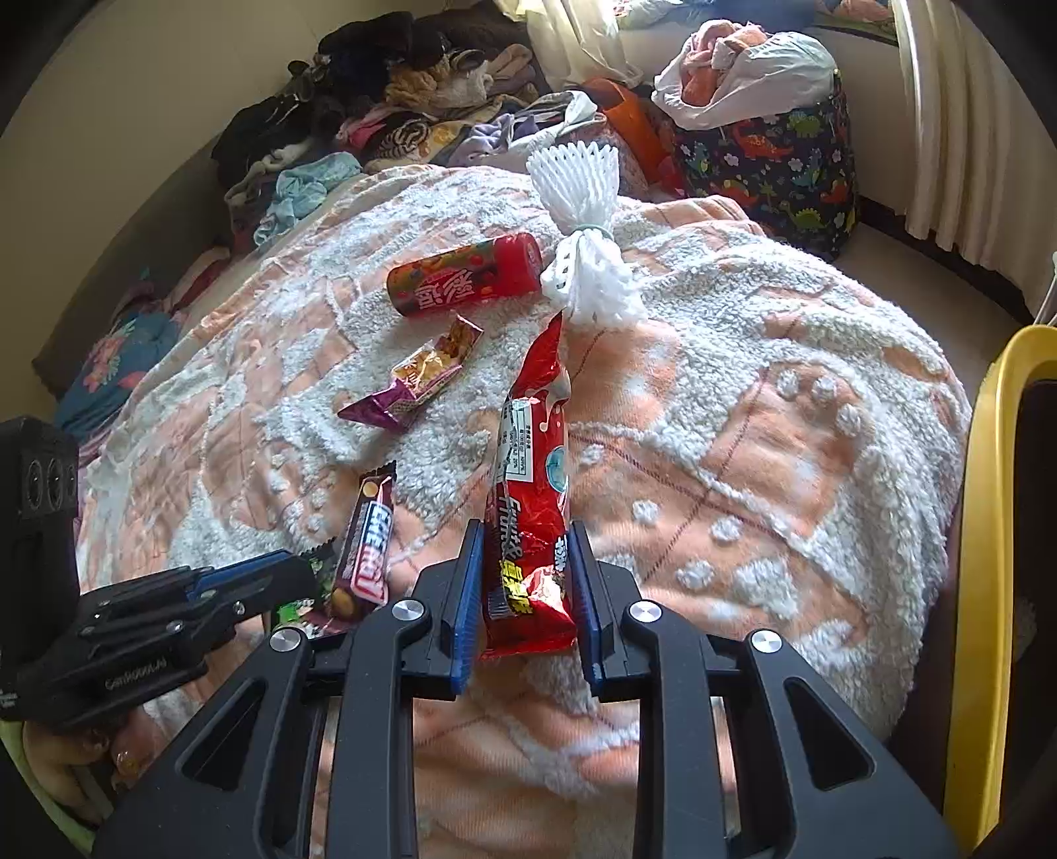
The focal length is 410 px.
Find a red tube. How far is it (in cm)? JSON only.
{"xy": [464, 275], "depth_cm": 20.9}
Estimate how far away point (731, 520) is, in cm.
11.8
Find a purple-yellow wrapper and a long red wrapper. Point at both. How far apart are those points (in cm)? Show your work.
Purple-yellow wrapper: pixel (415, 383), depth ≈ 19.0 cm
Long red wrapper: pixel (532, 476), depth ≈ 11.6 cm
Difference across the image ≈ 6.6 cm
Depth difference = 19.0 - 11.6 = 7.4 cm
Straight-line distance = sqrt(difference across the image^2 + depth difference^2) = sqrt(6.6^2 + 7.4^2) = 9.9 cm
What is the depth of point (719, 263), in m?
0.18
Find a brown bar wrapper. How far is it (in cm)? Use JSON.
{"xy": [370, 548], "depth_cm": 13.6}
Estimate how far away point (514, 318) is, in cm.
20.8
